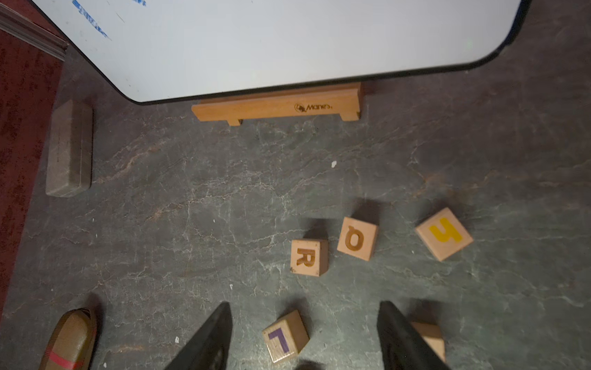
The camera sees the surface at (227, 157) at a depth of 319mm.
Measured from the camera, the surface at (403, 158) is 230mm away.
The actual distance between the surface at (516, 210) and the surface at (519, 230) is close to 16mm.
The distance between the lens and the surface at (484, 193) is 199mm.
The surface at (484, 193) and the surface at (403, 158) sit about 72mm from each other.
